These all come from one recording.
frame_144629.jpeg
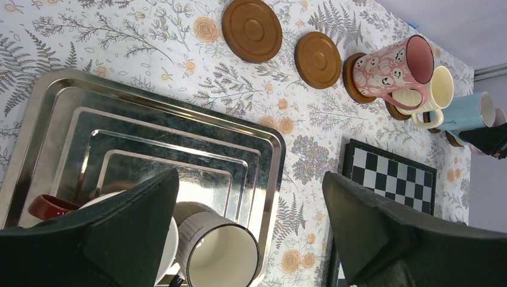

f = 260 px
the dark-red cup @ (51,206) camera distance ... 236 mm.
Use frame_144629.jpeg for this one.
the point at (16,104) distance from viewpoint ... 287 mm.
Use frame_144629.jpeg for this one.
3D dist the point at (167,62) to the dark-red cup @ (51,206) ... 229 mm.
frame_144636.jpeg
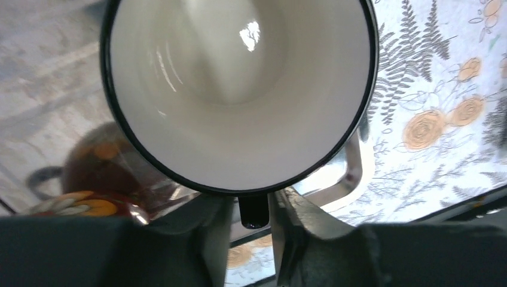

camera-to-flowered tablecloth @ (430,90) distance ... 207 mm.
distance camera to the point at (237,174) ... 107 mm.
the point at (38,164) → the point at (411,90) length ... 288 mm.
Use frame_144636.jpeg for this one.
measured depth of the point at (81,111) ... 171 mm.
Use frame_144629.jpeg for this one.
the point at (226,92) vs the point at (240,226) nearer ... The point at (240,226).
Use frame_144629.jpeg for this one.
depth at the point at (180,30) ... 378 mm.
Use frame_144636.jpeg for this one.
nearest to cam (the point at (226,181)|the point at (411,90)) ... The point at (226,181).
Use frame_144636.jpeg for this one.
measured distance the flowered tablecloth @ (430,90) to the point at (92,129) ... 261 mm.
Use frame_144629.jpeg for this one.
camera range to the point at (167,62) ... 367 mm.
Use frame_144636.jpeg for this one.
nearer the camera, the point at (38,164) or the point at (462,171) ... The point at (38,164).
